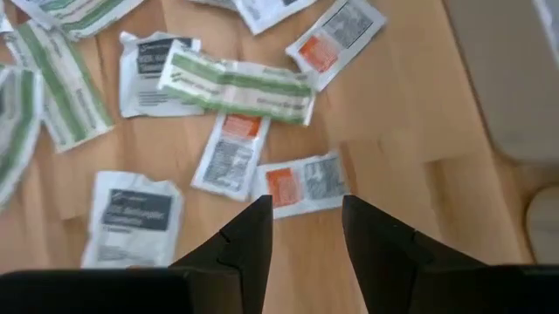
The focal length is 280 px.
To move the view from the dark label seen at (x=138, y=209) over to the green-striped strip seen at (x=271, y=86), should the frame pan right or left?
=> Right.
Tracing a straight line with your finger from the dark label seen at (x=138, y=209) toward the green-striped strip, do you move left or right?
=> Right.
